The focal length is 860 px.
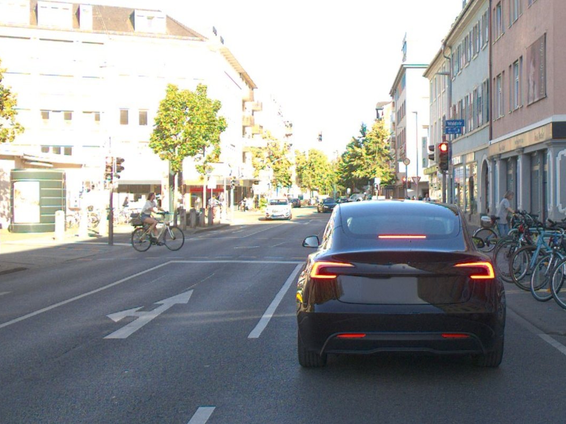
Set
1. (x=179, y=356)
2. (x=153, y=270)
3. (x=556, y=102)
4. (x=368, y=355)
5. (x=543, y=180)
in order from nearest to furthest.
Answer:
1. (x=368, y=355)
2. (x=179, y=356)
3. (x=153, y=270)
4. (x=556, y=102)
5. (x=543, y=180)

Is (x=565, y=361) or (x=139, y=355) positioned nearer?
(x=565, y=361)

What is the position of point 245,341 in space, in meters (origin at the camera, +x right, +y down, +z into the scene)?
(-0.39, 1.30, 9.11)

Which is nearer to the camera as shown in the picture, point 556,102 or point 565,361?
point 565,361

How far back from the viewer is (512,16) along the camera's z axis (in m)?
35.3

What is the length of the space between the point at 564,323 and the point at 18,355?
6017 mm

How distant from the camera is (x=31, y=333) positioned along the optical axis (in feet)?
33.7

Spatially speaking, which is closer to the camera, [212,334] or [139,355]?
[139,355]

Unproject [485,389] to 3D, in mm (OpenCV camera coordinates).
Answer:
(1588, 1338, 6647)

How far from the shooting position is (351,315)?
6836 millimetres

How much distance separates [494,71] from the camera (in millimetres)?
39102

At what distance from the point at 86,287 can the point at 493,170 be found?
27472 millimetres

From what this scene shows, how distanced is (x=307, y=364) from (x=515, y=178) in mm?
29551

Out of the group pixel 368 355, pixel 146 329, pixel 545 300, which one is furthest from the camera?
pixel 545 300

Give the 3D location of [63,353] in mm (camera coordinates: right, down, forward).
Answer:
(-2129, 1323, 8725)

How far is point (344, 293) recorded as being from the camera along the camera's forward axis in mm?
6889

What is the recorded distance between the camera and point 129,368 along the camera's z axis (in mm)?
7796

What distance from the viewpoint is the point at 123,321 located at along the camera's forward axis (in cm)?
1082

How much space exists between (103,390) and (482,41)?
38.4 metres

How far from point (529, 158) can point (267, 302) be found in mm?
22779

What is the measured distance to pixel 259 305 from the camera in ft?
40.0

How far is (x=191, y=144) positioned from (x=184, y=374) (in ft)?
128

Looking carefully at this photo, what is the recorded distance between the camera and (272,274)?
1696 centimetres
